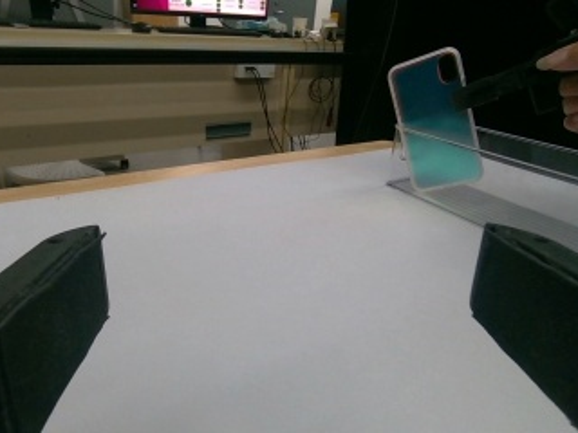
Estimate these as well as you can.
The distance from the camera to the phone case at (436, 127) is 42.8cm.
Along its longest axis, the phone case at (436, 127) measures 14.3cm.
